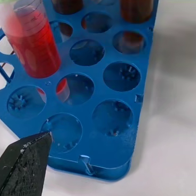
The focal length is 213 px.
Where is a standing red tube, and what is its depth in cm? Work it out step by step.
Pixel: (35, 45)
Edge pixels: (7, 39), (46, 15)
Size in the image = sqrt((46 - 7)**2 + (39 - 15)**2) = 46 px
Actual size ~ 2.7 cm
Distance = focal length * actual size / size in the image = 213 * 2.7 / 46 = 12.5 cm
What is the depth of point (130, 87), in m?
0.171
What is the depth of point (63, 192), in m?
0.169
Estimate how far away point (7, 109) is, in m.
0.152
